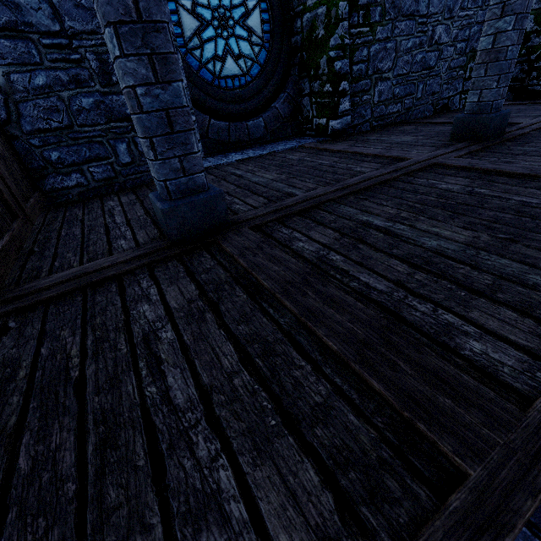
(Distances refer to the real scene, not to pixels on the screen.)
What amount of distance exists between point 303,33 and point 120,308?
6.37m

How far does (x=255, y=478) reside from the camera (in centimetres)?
85

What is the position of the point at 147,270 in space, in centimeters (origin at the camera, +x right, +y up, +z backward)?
(-93, 0, -205)

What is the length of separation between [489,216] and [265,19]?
19.4 feet

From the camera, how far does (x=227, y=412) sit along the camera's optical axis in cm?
104

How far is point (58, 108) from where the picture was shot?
361 centimetres

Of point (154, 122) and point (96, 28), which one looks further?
point (96, 28)

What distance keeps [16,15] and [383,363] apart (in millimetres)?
5142

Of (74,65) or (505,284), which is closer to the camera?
(505,284)

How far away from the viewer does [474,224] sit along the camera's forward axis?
2.04 metres

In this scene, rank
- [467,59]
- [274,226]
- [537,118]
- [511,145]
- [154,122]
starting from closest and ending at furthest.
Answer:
[154,122]
[274,226]
[511,145]
[537,118]
[467,59]

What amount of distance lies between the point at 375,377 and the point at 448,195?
2.27 meters

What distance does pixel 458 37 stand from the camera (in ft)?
21.9

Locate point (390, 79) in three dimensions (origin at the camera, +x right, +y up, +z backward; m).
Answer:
(2.72, 4.33, -6.14)

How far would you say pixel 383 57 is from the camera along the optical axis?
5.80 meters

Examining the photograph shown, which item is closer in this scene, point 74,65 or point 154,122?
point 154,122

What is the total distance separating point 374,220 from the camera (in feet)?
7.58

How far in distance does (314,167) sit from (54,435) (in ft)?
13.0

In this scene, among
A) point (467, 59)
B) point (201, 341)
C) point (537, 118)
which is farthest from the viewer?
point (467, 59)

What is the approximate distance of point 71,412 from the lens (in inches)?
44.2

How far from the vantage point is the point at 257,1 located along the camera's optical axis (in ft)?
17.0

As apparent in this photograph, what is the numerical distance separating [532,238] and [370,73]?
571cm

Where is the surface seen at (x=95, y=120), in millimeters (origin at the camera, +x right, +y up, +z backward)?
(-2492, 2132, -3844)
